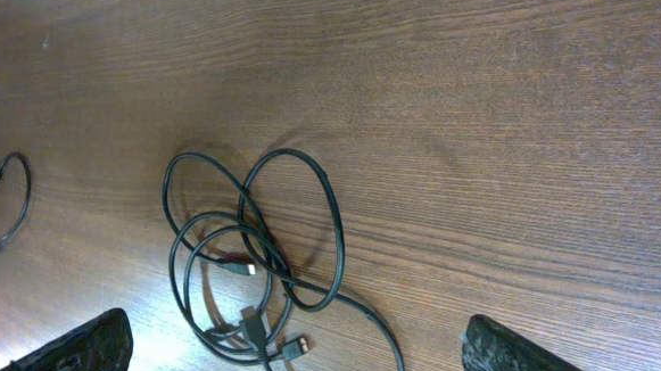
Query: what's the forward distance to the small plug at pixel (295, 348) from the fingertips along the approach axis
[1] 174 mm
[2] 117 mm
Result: 1
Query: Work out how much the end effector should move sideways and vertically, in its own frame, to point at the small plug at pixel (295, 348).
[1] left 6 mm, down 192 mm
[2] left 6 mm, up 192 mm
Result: 1
